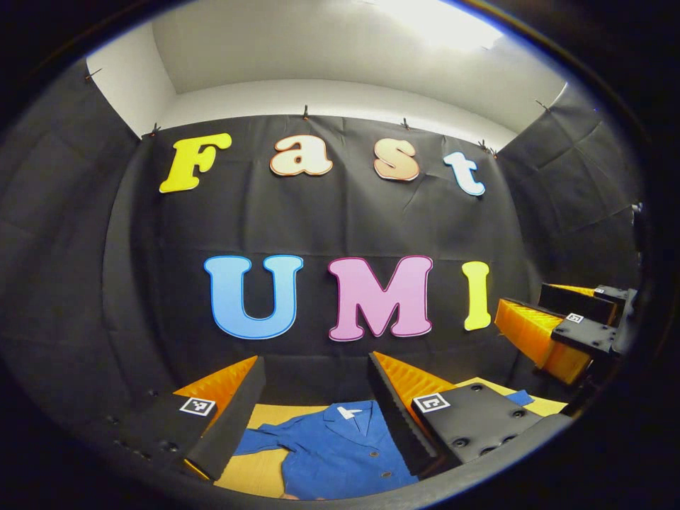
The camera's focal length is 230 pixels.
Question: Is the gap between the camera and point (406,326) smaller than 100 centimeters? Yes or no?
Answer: yes

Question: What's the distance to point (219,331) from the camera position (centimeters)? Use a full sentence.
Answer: Looking through the camera, point (219,331) is about 63.1 centimeters away.

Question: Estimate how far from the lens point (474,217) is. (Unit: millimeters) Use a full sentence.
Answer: Along the camera's viewing axis, point (474,217) is 854 millimeters out.

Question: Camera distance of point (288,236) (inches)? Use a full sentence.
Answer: Looking through the camera, point (288,236) is about 28.2 inches away.

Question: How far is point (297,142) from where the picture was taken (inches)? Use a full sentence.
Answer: Along the camera's viewing axis, point (297,142) is 31.2 inches out.

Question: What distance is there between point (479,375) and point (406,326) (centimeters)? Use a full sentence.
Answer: Measured point to point, point (479,375) and point (406,326) are 52.5 centimeters apart.

